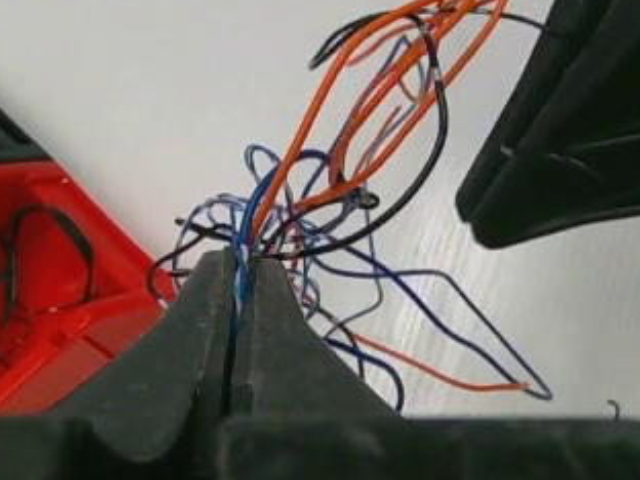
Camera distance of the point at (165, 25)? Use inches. It's 20.3 in away.
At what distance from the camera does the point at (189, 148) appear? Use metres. That's 0.472 m.
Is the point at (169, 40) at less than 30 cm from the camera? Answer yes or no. no
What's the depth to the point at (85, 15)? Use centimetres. Depth: 53.0 cm.
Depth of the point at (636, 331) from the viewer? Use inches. Somewhere near 15.4 in.
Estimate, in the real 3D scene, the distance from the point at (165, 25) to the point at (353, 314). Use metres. Looks like 0.236 m.
